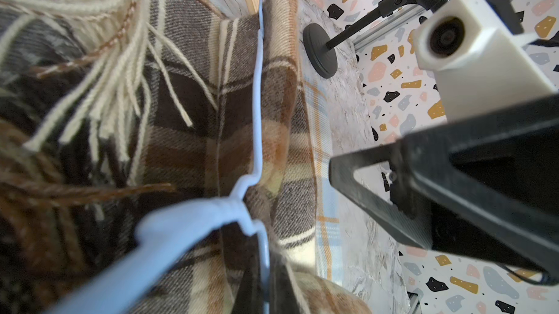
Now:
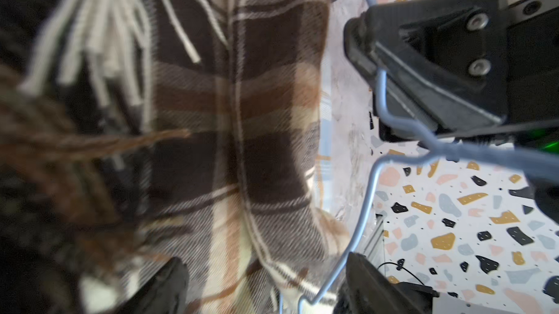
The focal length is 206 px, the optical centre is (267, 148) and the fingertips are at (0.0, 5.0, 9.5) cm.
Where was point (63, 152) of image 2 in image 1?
[44, 198]
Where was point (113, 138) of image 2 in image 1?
[96, 189]
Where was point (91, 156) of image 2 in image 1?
[69, 204]
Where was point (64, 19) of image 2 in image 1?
[76, 96]
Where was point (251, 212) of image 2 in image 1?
[227, 280]
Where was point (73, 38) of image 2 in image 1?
[80, 109]
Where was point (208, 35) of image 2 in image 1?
[203, 105]
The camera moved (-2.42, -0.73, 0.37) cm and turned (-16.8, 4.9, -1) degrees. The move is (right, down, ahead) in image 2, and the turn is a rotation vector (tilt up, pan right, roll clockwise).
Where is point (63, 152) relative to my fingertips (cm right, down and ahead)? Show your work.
Same point in image 1: (44, 198)
Lens distortion: small
With the camera's turn undone = (44, 198) rotated by (16.8, -4.9, 1) degrees = (8, 134)
Shift in x = 8 - 63 = -55 px
Pixels from centre = 8 - 267 = -259 px
Depth = (focal length * move right - pixels from centre * move ahead) / shift = (206 * (-2.42) - (-259) * 0.37) / (-55) = (-498.52 - (-95.83)) / (-55) = -402.69 / (-55) = 7.3 cm
Right of the camera = (x - centre x) * depth / focal length = (63 - 267) * 7.3 / 206 = -7.2 cm
Down from the camera = (y - centre y) * depth / focal length = (152 - 148) * 7.3 / 206 = 0.1 cm
From the fingertips = (right, down, depth) - fingertips = (-7.2, 0.1, 7.3) - (0.0, 5.0, 9.5) = (-7.2, -4.9, -2.2) cm
Between the fingers? no
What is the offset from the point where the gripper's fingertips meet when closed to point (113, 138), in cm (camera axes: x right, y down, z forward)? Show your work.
Same point in image 1: (96, 189)
Lens distortion: small
With the camera's turn undone = (96, 189) rotated by (16.8, -4.9, 1) degrees = (66, 125)
Shift in x = 66 - 113 = -47 px
Pixels from centre = 66 - 267 = -201 px
Depth = (focal length * move right - pixels from centre * move ahead) / shift = (206 * (-2.42) - (-201) * 0.37) / (-47) = (-498.52 - (-74.37)) / (-47) = -424.15 / (-47) = 9.0 cm
Right of the camera = (x - centre x) * depth / focal length = (113 - 267) * 9.0 / 206 = -6.7 cm
Down from the camera = (y - centre y) * depth / focal length = (138 - 148) * 9.0 / 206 = -0.4 cm
From the fingertips = (right, down, depth) - fingertips = (-6.7, -0.4, 9.0) - (0.0, 5.0, 9.5) = (-6.7, -5.4, -0.5) cm
Between the fingers? no
